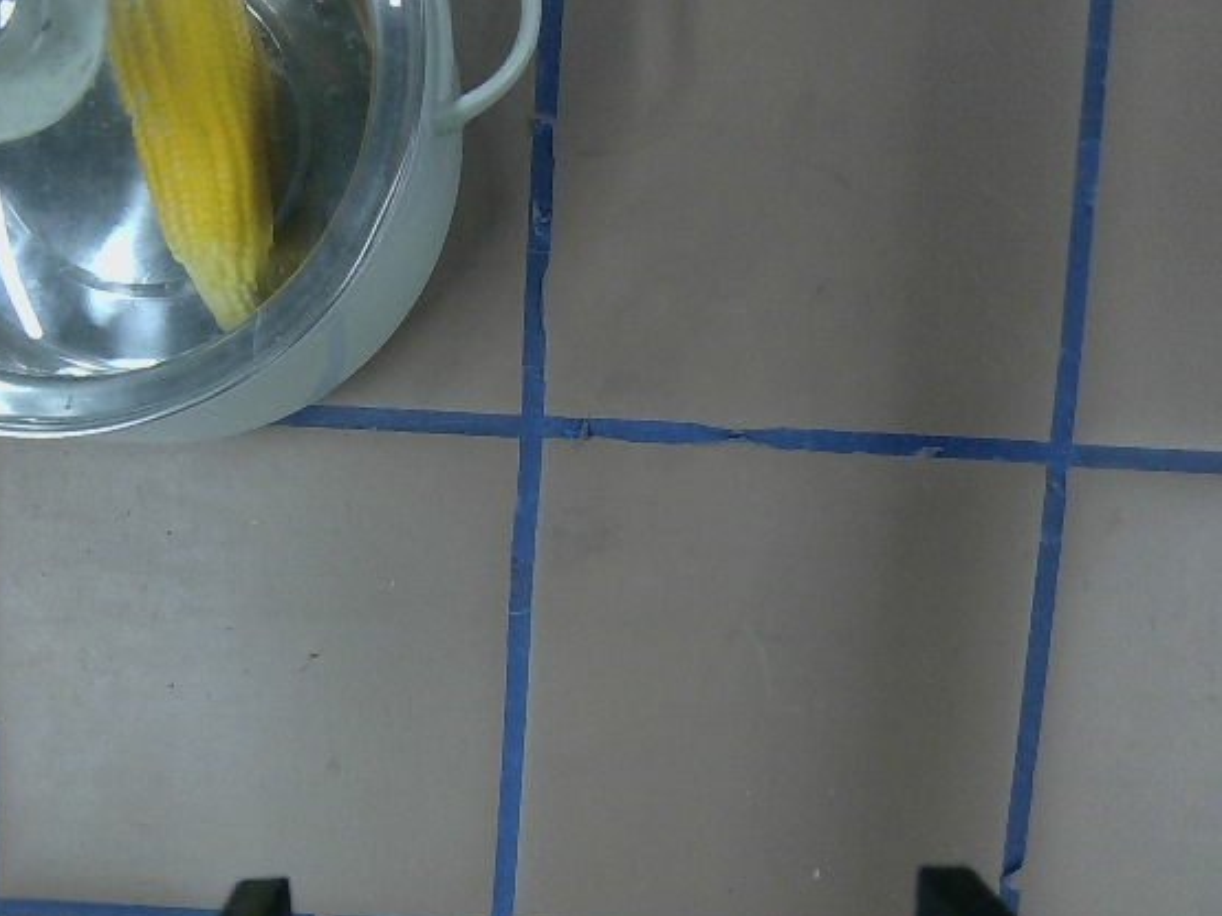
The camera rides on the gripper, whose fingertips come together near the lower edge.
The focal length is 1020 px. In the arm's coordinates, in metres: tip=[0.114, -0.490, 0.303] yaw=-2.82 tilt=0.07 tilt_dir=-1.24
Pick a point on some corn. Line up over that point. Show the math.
Corn: pixel (188, 51)
Going straight down, the gripper lands at: (551, 623)
Error right in the picture ~ -0.123 m
Error up in the picture ~ 0.216 m
Picture right, in the arm's axes = (cos(yaw), sin(yaw)) = (cos(-2.82), sin(-2.82)) = (-0.949, -0.316)
Picture up, in the arm's axes = (-sin(yaw), cos(yaw)) = (0.316, -0.949)
Move = error right * picture right + error up * picture up = -0.123 * (-0.949, -0.316) + 0.216 * (0.316, -0.949) = (0.185, -0.166) m
Target = tip + move = (0.114, -0.490) + (0.185, -0.166) = (0.299, -0.656) m
Length of the move = sqrt(0.185**2 + (-0.166)**2) = 0.249 m
Lined up already (within 0.02 m)? 0.249 >= 0.02, so no
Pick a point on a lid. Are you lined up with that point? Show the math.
Lid: pixel (25, 276)
Going straight down, the gripper lands at: (551, 623)
Error right in the picture ~ -0.207 m
Error up in the picture ~ 0.150 m
Picture right, in the arm's axes = (cos(yaw), sin(yaw)) = (cos(-2.82), sin(-2.82)) = (-0.949, -0.316)
Picture up, in the arm's axes = (-sin(yaw), cos(yaw)) = (0.316, -0.949)
Move = error right * picture right + error up * picture up = -0.207 * (-0.949, -0.316) + 0.150 * (0.316, -0.949) = (0.244, -0.077) m
Target = tip + move = (0.114, -0.490) + (0.244, -0.077) = (0.358, -0.567) m
Length of the move = sqrt(0.244**2 + (-0.077)**2) = 0.256 m
Lined up (within 0.02 m)? 0.256 >= 0.02, so no
